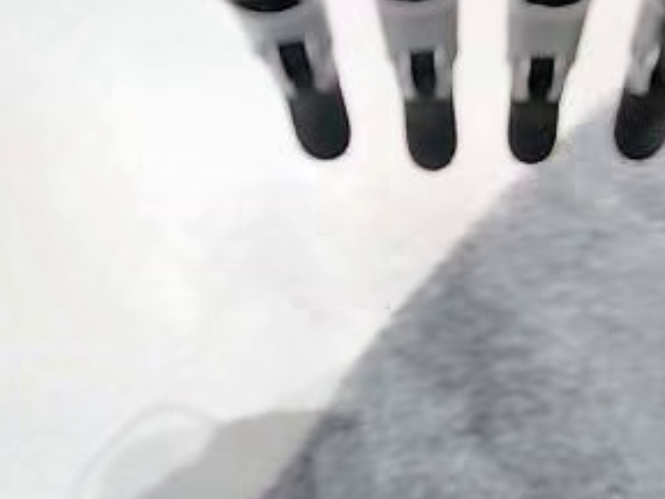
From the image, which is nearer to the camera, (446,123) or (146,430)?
(446,123)

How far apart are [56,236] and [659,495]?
56.2cm

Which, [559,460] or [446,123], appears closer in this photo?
[446,123]

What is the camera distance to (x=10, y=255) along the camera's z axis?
0.673 m

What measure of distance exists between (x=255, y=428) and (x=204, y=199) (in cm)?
21.4

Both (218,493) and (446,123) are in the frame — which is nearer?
(446,123)

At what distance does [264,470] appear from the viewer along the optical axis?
0.590 meters

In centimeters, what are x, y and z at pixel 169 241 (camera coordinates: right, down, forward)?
(-13.8, -0.4, 67.5)

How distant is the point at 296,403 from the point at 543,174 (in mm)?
323

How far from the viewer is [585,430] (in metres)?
0.591

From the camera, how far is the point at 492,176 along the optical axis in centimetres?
69.6

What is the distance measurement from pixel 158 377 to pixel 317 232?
0.183 meters

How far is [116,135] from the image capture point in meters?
0.720

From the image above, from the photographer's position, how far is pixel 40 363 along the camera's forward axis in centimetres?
63.3

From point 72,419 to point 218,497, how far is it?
0.131m

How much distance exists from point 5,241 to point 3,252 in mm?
11

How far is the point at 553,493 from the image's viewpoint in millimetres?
571

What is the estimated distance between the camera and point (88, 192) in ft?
2.281

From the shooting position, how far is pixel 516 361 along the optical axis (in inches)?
24.41

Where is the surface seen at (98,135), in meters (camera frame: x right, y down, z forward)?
(-0.204, -0.099, 0.720)

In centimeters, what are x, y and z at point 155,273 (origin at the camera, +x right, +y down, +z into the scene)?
(-14.7, 2.4, 66.3)
